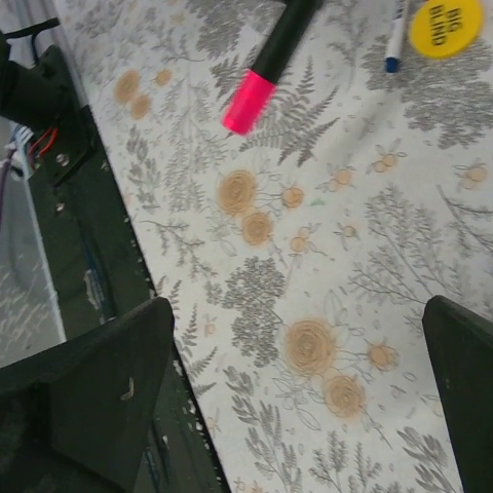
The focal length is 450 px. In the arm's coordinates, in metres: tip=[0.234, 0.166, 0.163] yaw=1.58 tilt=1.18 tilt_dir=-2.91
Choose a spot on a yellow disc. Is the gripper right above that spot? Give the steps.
Yellow disc: pixel (454, 23)
Going straight down, the gripper lands at: (417, 333)
Offset right in the picture ≈ 0.043 m
Offset up in the picture ≈ 0.212 m
Picture right, in the arm's axes = (cos(yaw), sin(yaw)) = (cos(1.58), sin(1.58)) = (-0.009, 1.000)
Picture up, in the arm's axes = (-sin(yaw), cos(yaw)) = (-1.000, -0.009)
Move = offset right * picture right + offset up * picture up = 0.043 * (-0.009, 1.000) + 0.212 * (-1.000, -0.009) = (-0.212, 0.041) m
Goal = tip + move = (0.234, 0.166) + (-0.212, 0.041) = (0.022, 0.207) m
Distance to move = sqrt((-0.212)^2 + 0.041^2) = 0.216 m
Lined up (within 0.02 m)? 0.216 >= 0.02, so no
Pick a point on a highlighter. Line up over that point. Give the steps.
Highlighter: pixel (258, 86)
Going straight down, the gripper lands at: (417, 333)
Offset right in the picture ≈ -0.039 m
Offset up in the picture ≈ 0.115 m
Picture right, in the arm's axes = (cos(yaw), sin(yaw)) = (cos(1.58), sin(1.58)) = (-0.009, 1.000)
Picture up, in the arm's axes = (-sin(yaw), cos(yaw)) = (-1.000, -0.009)
Move = offset right * picture right + offset up * picture up = -0.039 * (-0.009, 1.000) + 0.115 * (-1.000, -0.009) = (-0.115, -0.040) m
Goal = tip + move = (0.234, 0.166) + (-0.115, -0.040) = (0.119, 0.126) m
Distance to move = sqrt((-0.115)^2 + (-0.040)^2) = 0.122 m
Already lined up (within 0.02 m)? 0.122 >= 0.02, so no
